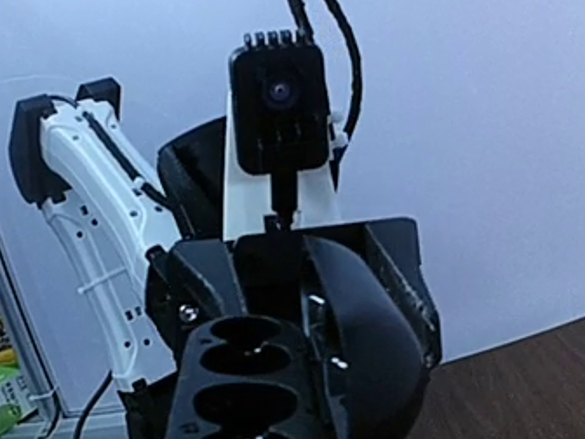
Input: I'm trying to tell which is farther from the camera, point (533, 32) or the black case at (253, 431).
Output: point (533, 32)
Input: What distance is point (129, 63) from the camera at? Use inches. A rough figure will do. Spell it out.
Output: twenty-seven inches
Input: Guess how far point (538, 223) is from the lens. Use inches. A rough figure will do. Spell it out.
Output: twenty-nine inches
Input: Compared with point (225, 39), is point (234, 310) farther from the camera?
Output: no
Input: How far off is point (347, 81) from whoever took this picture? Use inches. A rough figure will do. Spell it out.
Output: twenty-seven inches
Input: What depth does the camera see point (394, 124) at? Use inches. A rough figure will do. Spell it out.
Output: twenty-eight inches
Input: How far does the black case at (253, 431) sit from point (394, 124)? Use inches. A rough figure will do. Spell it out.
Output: twenty-six inches
